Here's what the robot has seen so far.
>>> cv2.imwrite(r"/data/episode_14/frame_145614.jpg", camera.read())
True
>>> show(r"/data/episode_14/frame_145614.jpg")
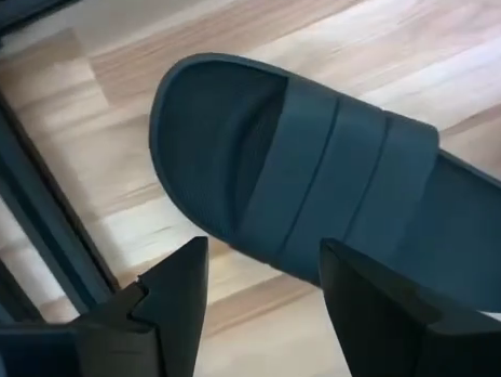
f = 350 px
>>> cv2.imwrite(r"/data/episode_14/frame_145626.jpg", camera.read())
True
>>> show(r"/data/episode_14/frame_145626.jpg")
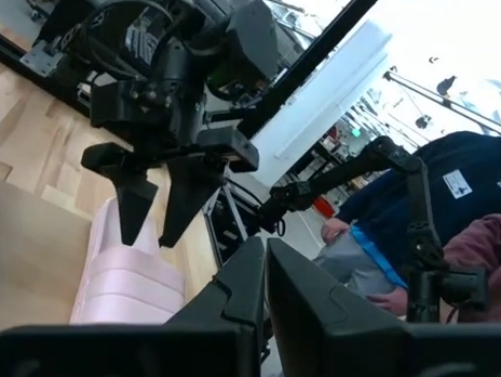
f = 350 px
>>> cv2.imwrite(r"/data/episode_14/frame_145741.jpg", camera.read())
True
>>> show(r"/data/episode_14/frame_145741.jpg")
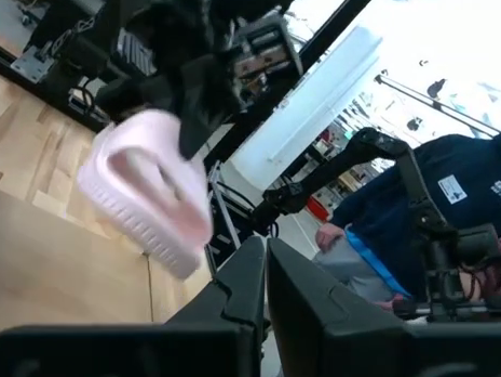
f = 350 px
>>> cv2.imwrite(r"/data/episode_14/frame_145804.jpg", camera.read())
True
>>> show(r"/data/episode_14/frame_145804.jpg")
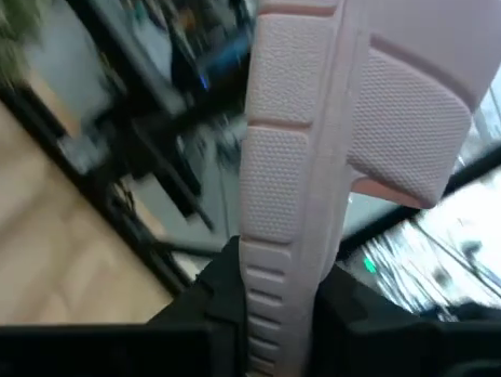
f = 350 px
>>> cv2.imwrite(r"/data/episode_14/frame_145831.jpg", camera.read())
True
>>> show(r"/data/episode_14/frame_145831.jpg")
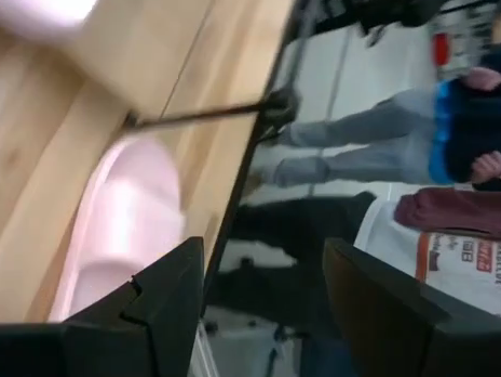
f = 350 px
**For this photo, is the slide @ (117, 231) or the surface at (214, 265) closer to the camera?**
slide @ (117, 231)

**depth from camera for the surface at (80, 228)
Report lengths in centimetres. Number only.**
29.4

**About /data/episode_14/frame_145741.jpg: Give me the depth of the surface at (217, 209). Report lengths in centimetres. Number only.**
78.0

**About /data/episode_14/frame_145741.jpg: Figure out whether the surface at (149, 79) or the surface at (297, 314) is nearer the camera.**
surface at (297, 314)

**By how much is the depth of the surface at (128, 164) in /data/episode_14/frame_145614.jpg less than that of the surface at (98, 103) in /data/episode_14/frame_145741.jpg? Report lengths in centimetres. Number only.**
11.2

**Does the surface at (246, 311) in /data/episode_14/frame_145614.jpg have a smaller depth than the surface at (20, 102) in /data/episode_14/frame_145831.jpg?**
Yes.

